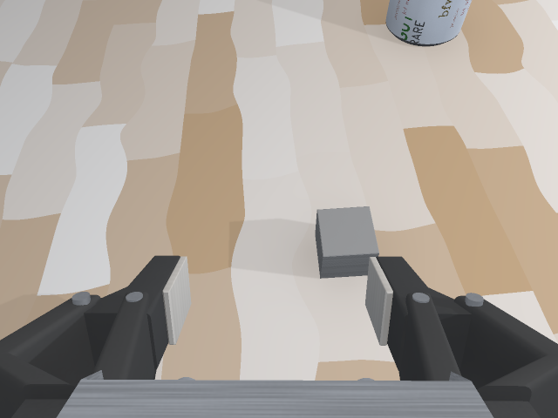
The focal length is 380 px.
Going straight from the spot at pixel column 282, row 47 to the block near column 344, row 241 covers 21.7 cm.
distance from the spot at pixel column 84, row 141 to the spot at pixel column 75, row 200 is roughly 5.5 cm
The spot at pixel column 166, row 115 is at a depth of 30.2 cm.
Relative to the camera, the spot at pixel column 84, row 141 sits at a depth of 29.0 cm.
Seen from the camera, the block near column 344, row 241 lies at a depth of 20.2 cm.
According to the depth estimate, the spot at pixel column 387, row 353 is 19.9 cm from the camera.
